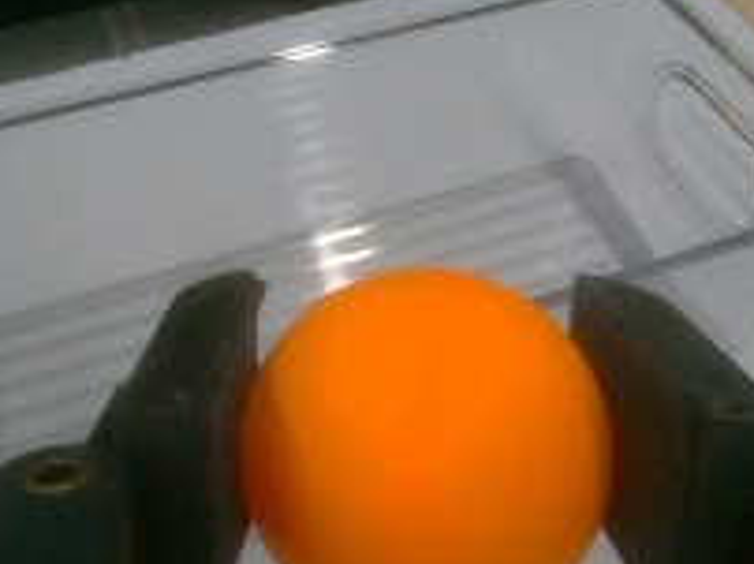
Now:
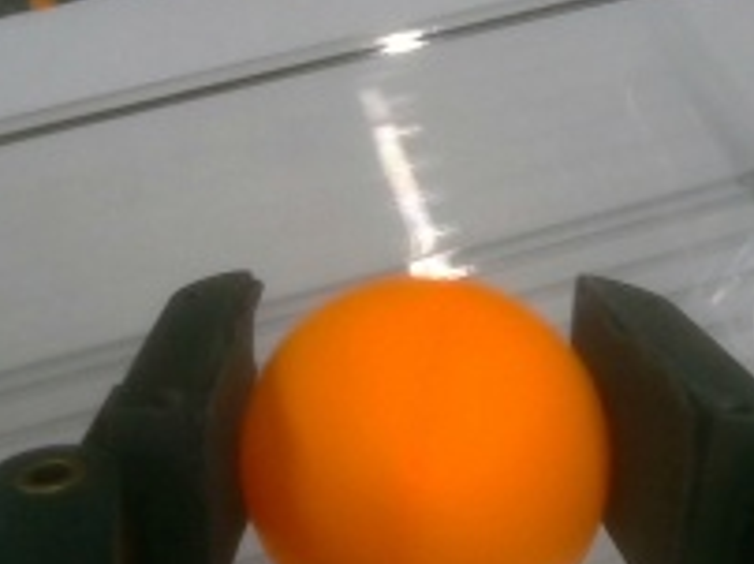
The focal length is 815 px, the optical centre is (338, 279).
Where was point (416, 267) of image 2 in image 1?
[320, 229]
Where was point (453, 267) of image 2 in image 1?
[348, 229]
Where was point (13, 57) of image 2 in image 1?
[18, 107]
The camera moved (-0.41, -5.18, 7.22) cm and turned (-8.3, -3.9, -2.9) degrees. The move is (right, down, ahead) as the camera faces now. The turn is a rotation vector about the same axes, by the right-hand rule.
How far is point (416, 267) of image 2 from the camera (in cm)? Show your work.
Same point in image 1: (320, 229)
Lens distortion: small
With the camera's turn undone = (320, 229) rotated by (8.3, 3.9, 2.9) degrees = (381, 109)
Disparity in y = 109 - 267 = -158 px
Pixels from centre = 109 - 279 = -170 px
Depth = (focal length * move down - pixels from centre * move ahead) / disparity = (815 * (-5.18) - (-170) * 7.22) / (-158) = (-4221.7 - (-1227.4)) / (-158) = -2994.3 / (-158) = 19.0 cm
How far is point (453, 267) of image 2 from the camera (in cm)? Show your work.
Same point in image 1: (348, 229)
Lens distortion: small
With the camera's turn undone = (348, 229) rotated by (8.3, 3.9, 2.9) degrees = (410, 110)
Disparity in y = 110 - 267 = -157 px
Pixels from centre = 110 - 279 = -169 px
Depth = (focal length * move down - pixels from centre * move ahead) / disparity = (815 * (-5.18) - (-169) * 7.22) / (-157) = (-4221.7 - (-1220.18)) / (-157) = -3001.52 / (-157) = 19.1 cm
